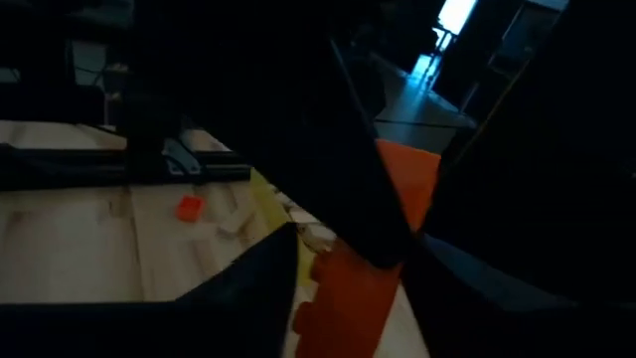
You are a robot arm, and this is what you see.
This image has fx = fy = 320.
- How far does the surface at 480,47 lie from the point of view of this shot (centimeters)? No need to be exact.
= 411
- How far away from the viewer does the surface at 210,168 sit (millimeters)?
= 592
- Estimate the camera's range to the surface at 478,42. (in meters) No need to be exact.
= 4.12
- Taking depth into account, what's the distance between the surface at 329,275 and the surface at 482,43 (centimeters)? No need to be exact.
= 482
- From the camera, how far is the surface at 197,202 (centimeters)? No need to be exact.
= 51
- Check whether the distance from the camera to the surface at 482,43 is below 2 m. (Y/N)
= N
